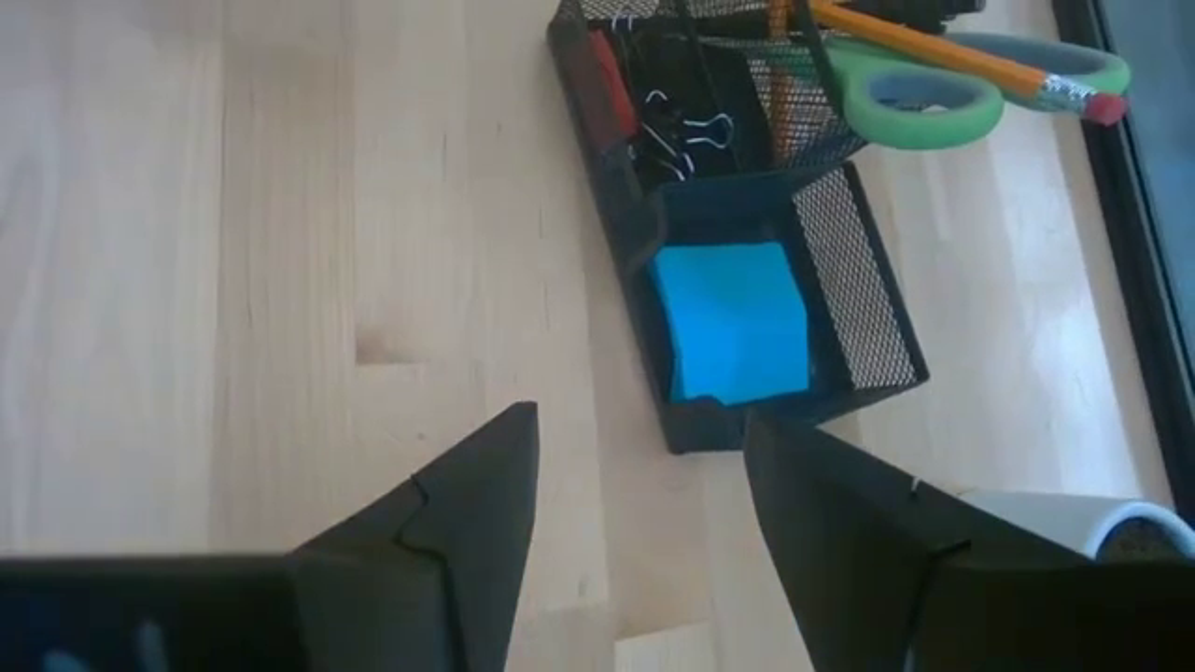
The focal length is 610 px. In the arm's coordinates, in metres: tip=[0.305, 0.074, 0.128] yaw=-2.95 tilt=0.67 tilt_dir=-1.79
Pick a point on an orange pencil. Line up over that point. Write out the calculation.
Orange pencil: pixel (1031, 83)
Spot straight below the gripper: (511, 468)
Offset right in the picture ≈ 0.125 m
Offset up in the picture ≈ 0.108 m
Picture right, in the arm's axes = (cos(yaw), sin(yaw)) = (cos(-2.95), sin(-2.95)) = (-0.982, -0.190)
Picture up, in the arm's axes = (-sin(yaw), cos(yaw)) = (0.190, -0.982)
Move = offset right * picture right + offset up * picture up = 0.125 * (-0.982, -0.190) + 0.108 * (0.190, -0.982) = (-0.102, -0.130) m
Goal = tip + move = (0.305, 0.074) + (-0.102, -0.130) = (0.203, -0.056) m
Length of the move = sqrt((-0.102)^2 + (-0.130)^2) = 0.165 m
Already lined up (within 0.02 m)? 0.165 >= 0.02, so no
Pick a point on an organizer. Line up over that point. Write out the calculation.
Organizer: pixel (757, 196)
Spot straight below the gripper: (511, 468)
Offset right in the picture ≈ 0.099 m
Offset up in the picture ≈ 0.118 m
Picture right, in the arm's axes = (cos(yaw), sin(yaw)) = (cos(-2.95), sin(-2.95)) = (-0.982, -0.190)
Picture up, in the arm's axes = (-sin(yaw), cos(yaw)) = (0.190, -0.982)
Move = offset right * picture right + offset up * picture up = 0.099 * (-0.982, -0.190) + 0.118 * (0.190, -0.982) = (-0.075, -0.135) m
Goal = tip + move = (0.305, 0.074) + (-0.075, -0.135) = (0.230, -0.061) m
Length of the move = sqrt((-0.075)^2 + (-0.135)^2) = 0.154 m
Already lined up (within 0.02 m)? 0.154 >= 0.02, so no
